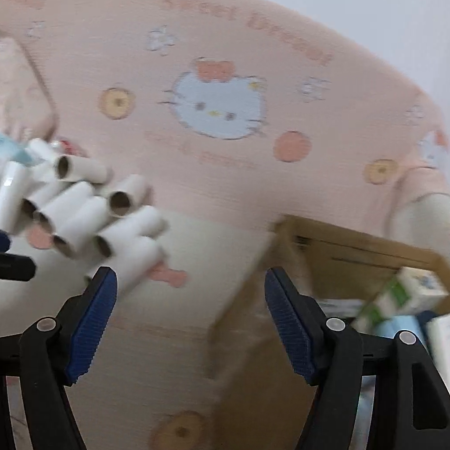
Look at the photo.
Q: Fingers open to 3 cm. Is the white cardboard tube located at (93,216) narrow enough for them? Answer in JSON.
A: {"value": false}
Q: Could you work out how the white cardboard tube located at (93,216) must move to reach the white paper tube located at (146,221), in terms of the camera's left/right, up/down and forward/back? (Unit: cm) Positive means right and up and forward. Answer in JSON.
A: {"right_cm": 7.8, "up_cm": -1.1, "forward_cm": 3.7}
